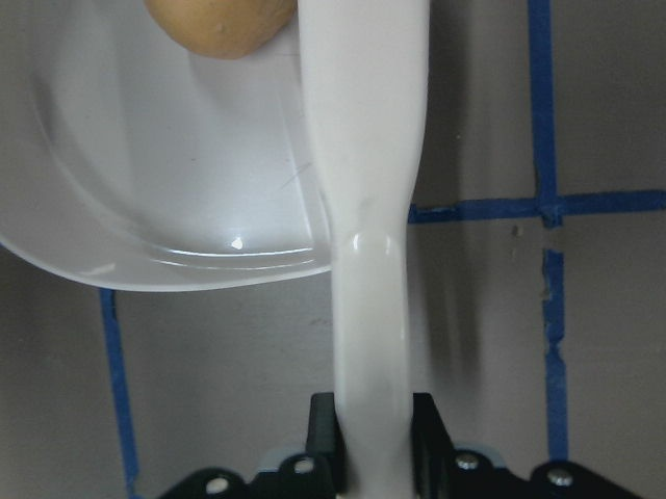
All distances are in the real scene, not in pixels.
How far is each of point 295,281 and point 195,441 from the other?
0.381 feet

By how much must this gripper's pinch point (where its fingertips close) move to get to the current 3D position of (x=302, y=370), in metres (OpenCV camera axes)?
(-0.030, 0.009, 0.108)

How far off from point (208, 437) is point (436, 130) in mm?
214

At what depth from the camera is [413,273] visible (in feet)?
0.819

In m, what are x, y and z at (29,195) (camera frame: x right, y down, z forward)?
(-0.140, -0.025, 0.222)

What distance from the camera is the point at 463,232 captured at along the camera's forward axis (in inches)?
9.56

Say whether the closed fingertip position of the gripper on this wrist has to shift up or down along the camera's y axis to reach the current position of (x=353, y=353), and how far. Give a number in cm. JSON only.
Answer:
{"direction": "up", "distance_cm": 2.7}

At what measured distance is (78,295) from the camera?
286mm

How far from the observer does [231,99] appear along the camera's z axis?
0.791 feet

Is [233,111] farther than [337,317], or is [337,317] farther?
[233,111]

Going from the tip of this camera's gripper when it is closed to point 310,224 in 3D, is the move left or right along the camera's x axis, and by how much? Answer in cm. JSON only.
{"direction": "left", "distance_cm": 2.4}

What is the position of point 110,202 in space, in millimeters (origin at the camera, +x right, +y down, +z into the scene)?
(-118, -25, 254)

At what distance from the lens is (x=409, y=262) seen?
0.818 feet

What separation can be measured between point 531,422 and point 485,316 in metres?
0.060

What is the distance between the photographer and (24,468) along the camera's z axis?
0.310 metres

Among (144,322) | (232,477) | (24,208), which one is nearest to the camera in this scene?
(232,477)

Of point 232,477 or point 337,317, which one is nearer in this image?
point 232,477

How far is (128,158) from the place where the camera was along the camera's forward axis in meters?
0.252

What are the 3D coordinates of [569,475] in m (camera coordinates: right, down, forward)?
(0.051, 0.049, 0.104)

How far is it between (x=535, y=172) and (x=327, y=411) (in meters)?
0.158

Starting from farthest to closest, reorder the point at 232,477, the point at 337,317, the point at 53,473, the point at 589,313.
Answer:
the point at 53,473 → the point at 589,313 → the point at 337,317 → the point at 232,477

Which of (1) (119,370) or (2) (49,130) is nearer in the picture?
(2) (49,130)

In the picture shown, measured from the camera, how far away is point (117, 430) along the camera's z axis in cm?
29.4

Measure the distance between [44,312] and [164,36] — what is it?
0.585ft

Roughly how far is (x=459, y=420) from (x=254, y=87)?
201 mm

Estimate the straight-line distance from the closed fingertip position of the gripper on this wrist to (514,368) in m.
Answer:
0.118

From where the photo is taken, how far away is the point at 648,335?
0.233 m
